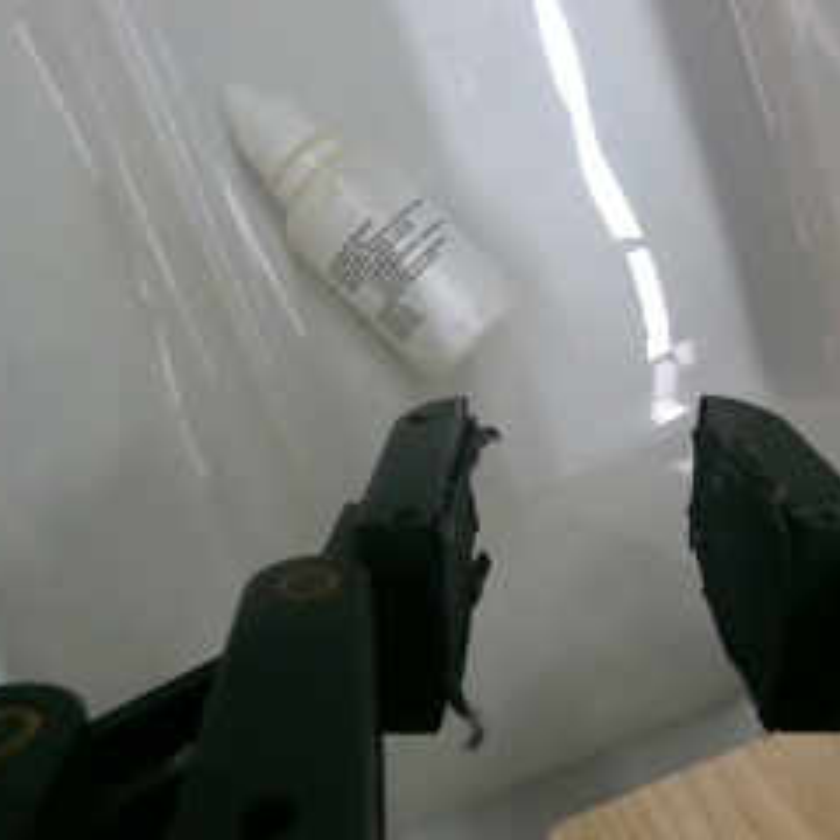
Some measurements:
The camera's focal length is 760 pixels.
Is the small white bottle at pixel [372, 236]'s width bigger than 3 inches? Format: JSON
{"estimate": false}
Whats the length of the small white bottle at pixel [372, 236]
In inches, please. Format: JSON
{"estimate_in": 4}
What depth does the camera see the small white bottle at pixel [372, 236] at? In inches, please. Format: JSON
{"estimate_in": 8}
